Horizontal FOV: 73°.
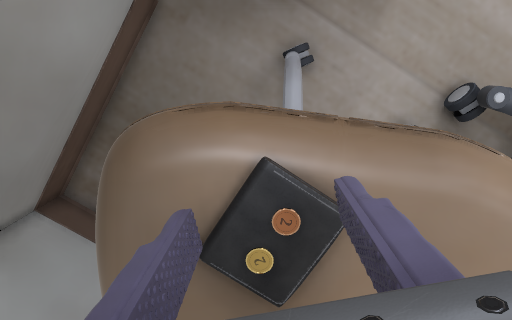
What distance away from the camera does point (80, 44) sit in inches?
24.20

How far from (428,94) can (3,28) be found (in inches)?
32.78

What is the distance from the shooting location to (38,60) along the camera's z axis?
0.530 m

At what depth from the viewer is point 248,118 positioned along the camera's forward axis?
32.3cm

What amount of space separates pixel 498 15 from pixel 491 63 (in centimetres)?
10.5

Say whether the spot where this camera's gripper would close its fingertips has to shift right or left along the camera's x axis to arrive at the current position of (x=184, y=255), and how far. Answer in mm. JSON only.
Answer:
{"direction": "left", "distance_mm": 38}

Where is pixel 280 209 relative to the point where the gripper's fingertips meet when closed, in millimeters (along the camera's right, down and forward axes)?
(15, 13, 111)

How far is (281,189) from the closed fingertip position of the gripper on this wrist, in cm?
11.0

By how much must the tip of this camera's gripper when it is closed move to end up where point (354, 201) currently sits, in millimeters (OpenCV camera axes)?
(35, -12, -40)

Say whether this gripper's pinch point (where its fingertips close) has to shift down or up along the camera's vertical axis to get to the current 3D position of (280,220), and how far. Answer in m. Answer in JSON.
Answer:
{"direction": "down", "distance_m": 0.023}

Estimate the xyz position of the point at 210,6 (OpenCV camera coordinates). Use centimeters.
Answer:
(-10.5, -35.4, 79.9)

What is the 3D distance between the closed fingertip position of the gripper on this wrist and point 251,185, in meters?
0.111

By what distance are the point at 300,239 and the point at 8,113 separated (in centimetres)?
50.1

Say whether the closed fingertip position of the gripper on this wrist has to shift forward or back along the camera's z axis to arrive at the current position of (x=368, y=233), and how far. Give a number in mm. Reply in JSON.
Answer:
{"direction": "back", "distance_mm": 67}

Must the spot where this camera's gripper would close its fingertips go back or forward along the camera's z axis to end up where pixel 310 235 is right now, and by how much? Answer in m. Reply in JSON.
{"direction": "forward", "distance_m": 0.117}

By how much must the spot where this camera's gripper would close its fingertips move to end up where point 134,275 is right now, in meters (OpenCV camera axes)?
(-0.048, 0.012, -0.061)

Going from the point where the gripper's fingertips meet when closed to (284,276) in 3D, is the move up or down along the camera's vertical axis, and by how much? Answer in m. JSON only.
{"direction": "down", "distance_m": 0.075}

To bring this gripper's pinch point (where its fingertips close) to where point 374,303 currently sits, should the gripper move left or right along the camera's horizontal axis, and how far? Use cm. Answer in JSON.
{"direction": "right", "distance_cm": 1.8}

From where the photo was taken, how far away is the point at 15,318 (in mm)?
586

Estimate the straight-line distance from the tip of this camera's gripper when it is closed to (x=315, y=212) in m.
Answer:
0.122
